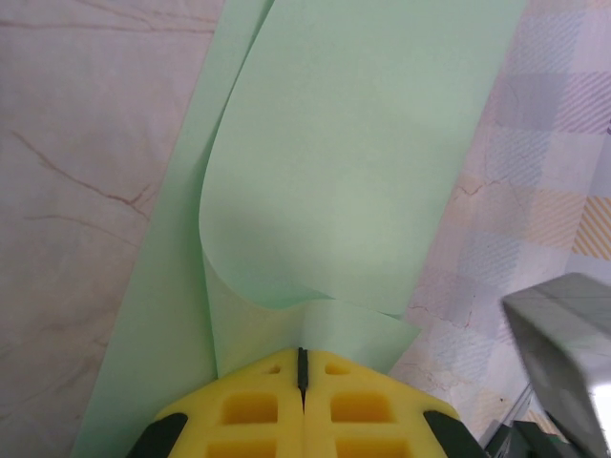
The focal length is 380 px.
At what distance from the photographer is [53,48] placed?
4.4cm

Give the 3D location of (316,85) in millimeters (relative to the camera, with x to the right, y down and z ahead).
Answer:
(3, -29, 75)

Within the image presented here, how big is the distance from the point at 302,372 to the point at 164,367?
0.087ft

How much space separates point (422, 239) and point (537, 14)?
12.6cm

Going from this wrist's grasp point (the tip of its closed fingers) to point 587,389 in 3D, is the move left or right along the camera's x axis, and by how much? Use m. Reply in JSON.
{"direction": "right", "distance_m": 0.063}

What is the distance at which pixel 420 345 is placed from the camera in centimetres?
16.0

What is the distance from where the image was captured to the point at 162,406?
2.68 inches

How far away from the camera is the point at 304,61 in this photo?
7.1 centimetres

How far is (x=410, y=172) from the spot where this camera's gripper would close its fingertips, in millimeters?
64

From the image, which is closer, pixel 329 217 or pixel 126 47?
pixel 126 47

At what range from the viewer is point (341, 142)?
0.085 metres

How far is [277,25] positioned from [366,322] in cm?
8.4

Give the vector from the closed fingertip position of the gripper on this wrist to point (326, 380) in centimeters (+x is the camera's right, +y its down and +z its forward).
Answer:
(0.4, -0.6, -2.0)

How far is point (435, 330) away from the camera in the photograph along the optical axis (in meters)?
0.170

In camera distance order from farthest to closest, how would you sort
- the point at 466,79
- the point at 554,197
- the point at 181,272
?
the point at 554,197 → the point at 466,79 → the point at 181,272

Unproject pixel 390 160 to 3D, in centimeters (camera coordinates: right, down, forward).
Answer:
(2.5, -1.9, 10.2)

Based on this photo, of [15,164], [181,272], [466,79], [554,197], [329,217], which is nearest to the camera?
[15,164]

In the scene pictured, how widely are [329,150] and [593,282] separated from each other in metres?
0.081

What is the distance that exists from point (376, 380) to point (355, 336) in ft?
0.129

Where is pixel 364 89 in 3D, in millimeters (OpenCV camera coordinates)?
(15, -32, 86)

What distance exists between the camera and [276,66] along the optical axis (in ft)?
0.219

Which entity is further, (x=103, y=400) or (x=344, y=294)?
(x=344, y=294)

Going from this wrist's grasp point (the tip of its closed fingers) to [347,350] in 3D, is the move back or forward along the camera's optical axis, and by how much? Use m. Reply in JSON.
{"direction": "forward", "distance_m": 0.017}

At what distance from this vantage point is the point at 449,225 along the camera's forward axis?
0.150 meters

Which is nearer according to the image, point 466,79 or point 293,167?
point 293,167

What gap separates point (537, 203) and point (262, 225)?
0.883 feet

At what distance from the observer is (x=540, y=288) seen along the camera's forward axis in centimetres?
10.8
